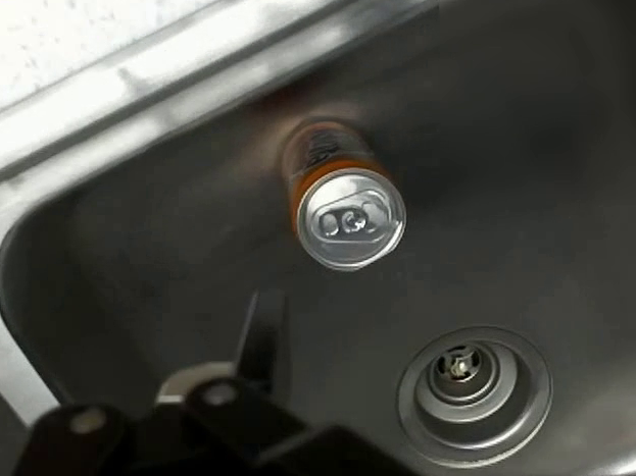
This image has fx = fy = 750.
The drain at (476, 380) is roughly 0.113 m across.
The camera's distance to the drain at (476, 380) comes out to 0.566 m.
